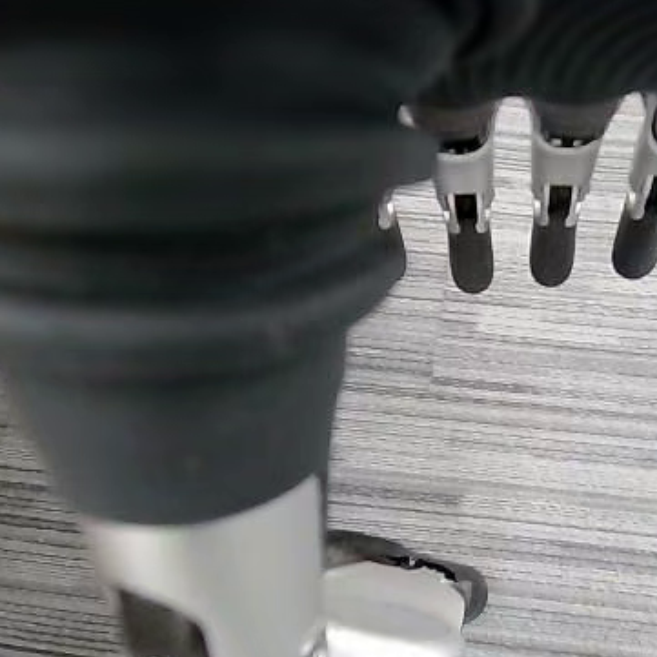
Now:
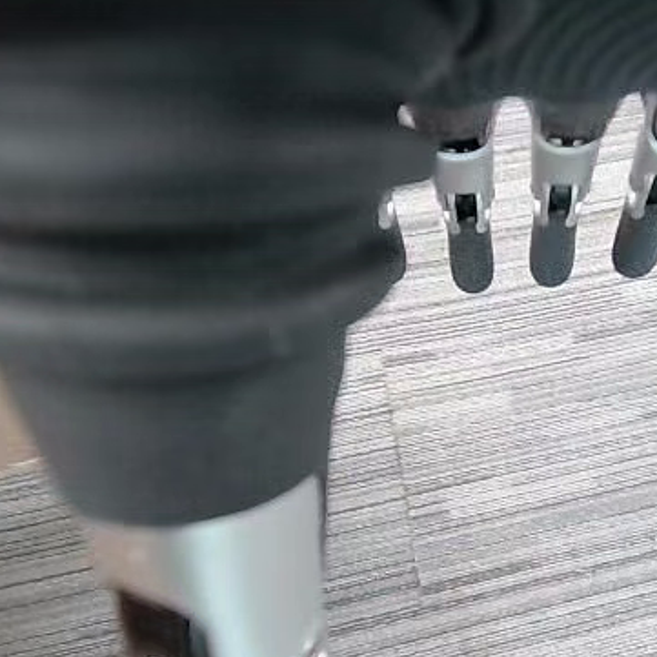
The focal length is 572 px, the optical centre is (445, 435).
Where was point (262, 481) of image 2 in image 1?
on the gripper
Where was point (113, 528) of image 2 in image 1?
on the gripper
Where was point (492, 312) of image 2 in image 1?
hidden
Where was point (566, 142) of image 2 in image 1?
on the gripper
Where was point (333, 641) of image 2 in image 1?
[343, 396]
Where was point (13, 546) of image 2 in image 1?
hidden
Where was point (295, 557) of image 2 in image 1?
on the gripper
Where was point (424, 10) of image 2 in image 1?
on the gripper
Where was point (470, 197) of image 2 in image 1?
on the gripper
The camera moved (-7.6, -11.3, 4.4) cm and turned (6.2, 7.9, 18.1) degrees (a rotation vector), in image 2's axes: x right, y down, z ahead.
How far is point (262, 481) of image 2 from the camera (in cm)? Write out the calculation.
Same point in image 1: it moves with the camera, so can't triangulate
Depth by eye ~ 6.9 cm
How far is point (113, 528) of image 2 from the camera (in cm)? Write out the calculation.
Same point in image 1: it moves with the camera, so can't triangulate
Depth by eye ~ 6.9 cm
